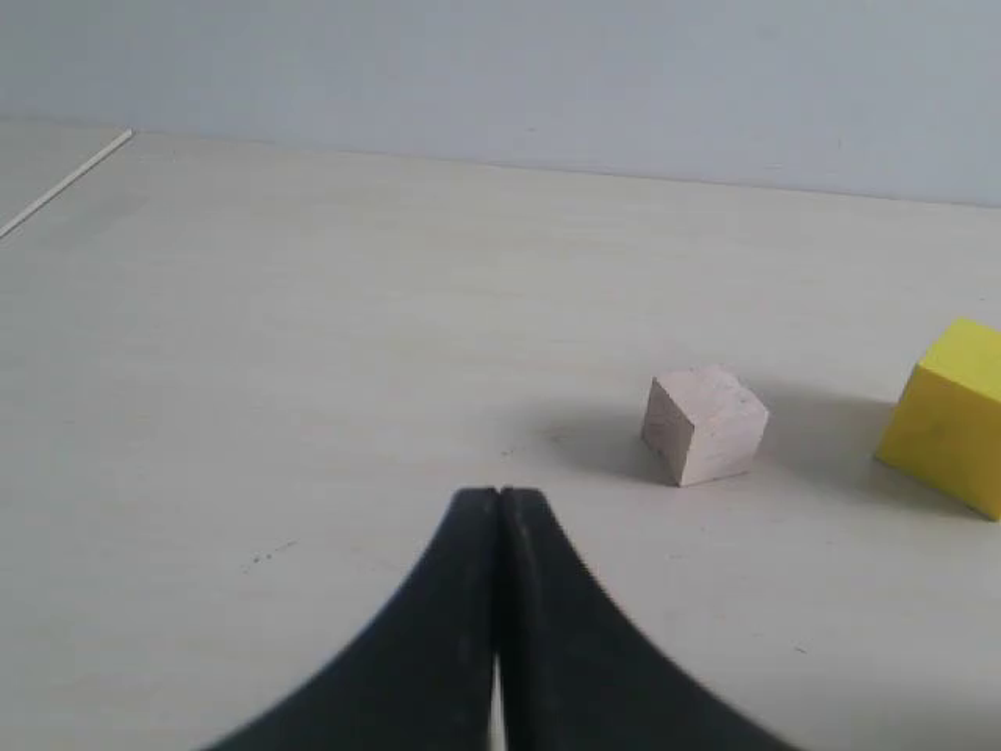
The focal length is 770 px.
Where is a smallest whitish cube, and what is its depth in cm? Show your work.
Position in the image: (707, 421)
Edge pixels: (644, 437), (767, 409)
Apparent size = √((767 − 644)² + (437 − 409)²) = 126 px
True size ≈ 6.1 cm
Depth = focal length × true size / apparent size = 770 × 6.1 / 126 = 37.3 cm
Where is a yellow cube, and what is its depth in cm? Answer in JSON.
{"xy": [951, 418], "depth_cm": 35.5}
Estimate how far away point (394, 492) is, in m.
0.36
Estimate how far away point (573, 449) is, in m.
0.39
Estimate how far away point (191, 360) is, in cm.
42.8
